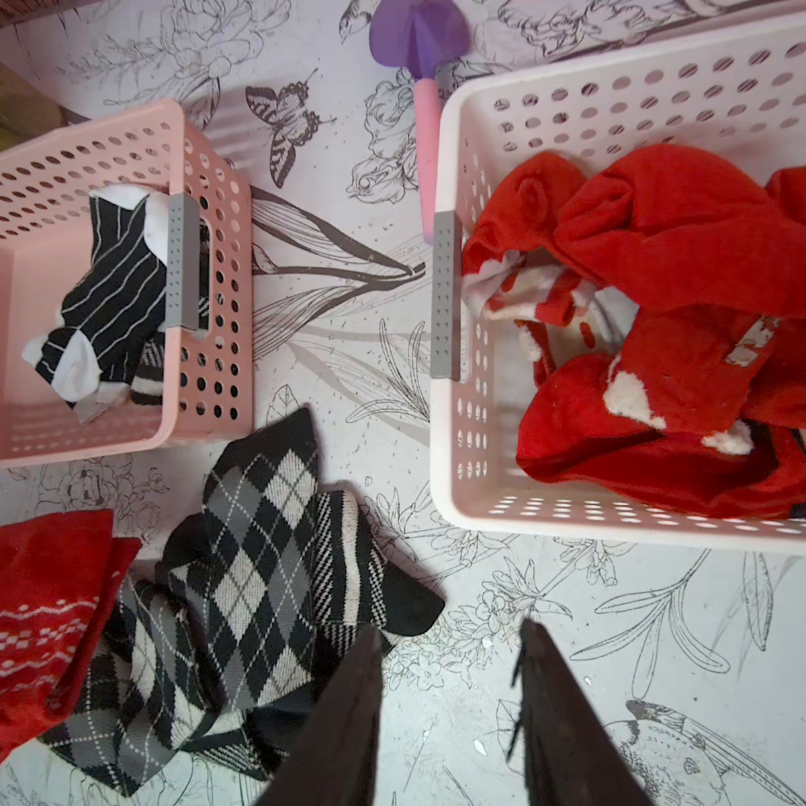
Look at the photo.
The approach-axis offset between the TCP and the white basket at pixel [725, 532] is 3.0 inches.
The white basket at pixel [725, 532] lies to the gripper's right.
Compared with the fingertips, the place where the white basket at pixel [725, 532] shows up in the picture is higher.
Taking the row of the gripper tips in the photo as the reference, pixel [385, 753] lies below it.
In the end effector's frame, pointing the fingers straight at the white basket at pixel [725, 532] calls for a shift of 4.3 inches to the right and 1.5 inches down.
